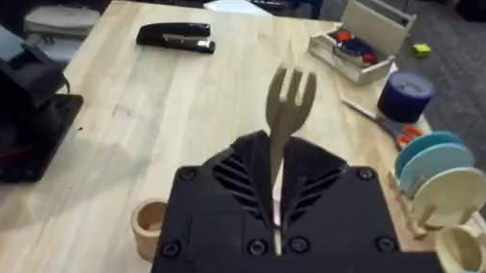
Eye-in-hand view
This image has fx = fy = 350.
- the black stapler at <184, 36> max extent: 0.16m
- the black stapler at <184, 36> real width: 0.06m
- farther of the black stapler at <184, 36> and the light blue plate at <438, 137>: the black stapler
